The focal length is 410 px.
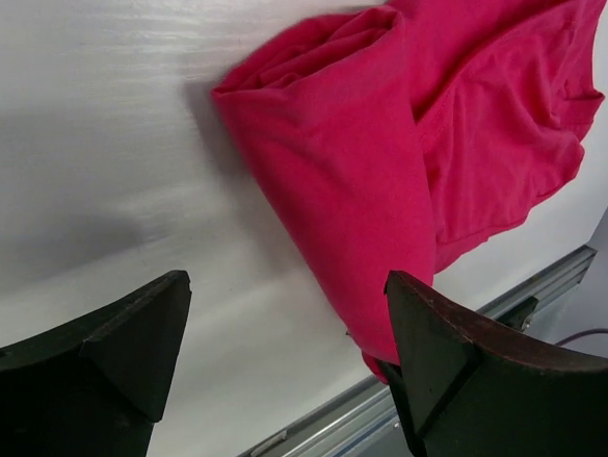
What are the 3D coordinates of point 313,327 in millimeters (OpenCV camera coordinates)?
(6, 64, 264)

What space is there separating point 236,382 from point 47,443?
184 millimetres

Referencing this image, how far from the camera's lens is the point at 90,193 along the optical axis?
0.138 m

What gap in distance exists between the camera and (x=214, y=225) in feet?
0.580

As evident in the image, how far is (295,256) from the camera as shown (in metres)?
0.220

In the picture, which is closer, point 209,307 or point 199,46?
point 199,46

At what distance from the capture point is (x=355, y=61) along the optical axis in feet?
0.498

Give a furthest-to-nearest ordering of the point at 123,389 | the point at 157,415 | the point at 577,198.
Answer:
the point at 577,198 > the point at 157,415 > the point at 123,389

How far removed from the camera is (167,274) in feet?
0.451

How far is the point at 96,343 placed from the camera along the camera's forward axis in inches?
3.20

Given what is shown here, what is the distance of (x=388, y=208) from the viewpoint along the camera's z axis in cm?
18.8

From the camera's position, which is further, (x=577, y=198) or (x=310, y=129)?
(x=577, y=198)

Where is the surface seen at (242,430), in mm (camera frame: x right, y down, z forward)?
(-41, 136, 271)

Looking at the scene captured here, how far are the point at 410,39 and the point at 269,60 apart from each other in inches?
2.83

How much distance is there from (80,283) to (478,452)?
0.464ft

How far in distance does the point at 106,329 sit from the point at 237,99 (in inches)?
3.35

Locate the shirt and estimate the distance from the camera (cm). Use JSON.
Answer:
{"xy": [384, 154], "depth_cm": 17.8}

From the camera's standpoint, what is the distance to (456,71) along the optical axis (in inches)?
8.23
